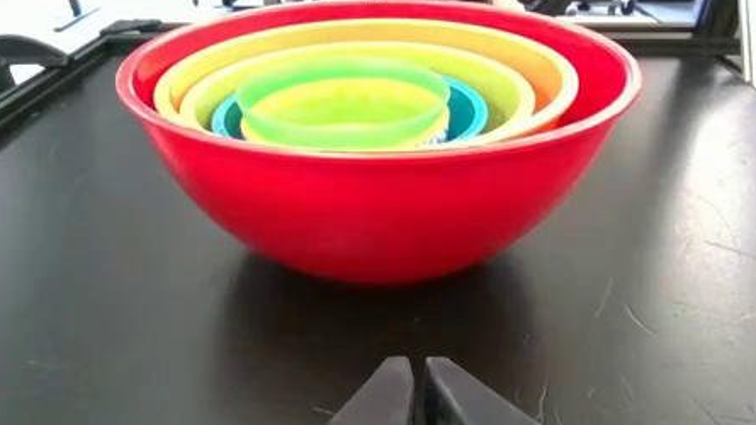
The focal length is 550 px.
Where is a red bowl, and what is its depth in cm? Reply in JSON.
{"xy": [369, 218], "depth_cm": 21.0}
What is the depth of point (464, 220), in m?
0.216
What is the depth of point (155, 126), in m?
0.214
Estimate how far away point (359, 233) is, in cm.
21.9
